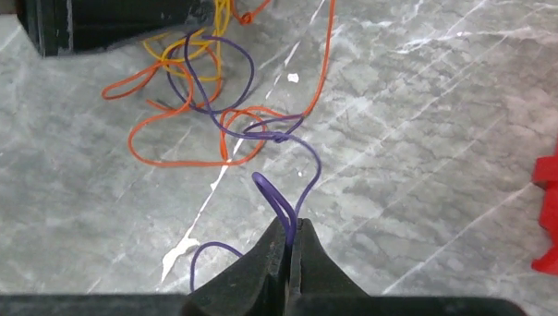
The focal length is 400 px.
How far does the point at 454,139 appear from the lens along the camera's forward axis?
0.237 meters

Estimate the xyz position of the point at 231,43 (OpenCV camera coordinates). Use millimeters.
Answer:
(-30, -73, 262)

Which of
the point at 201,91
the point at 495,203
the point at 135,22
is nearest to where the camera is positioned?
the point at 135,22

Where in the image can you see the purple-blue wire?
[319, 167]

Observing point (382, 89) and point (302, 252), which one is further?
point (382, 89)

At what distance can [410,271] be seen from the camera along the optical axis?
0.777 feet

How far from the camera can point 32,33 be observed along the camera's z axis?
0.157 metres

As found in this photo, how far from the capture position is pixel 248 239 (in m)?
0.253

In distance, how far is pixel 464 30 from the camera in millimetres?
241

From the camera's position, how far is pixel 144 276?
26.2 cm

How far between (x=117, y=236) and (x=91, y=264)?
0.026 meters

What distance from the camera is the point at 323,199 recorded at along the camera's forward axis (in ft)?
0.812

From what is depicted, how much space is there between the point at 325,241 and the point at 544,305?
0.447ft

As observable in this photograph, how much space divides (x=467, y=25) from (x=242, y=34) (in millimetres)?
140

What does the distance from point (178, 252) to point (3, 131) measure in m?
0.147

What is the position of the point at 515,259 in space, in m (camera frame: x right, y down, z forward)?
(0.142, 0.061, 0.228)

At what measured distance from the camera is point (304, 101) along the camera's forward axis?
0.830 feet

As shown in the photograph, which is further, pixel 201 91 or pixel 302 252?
pixel 201 91
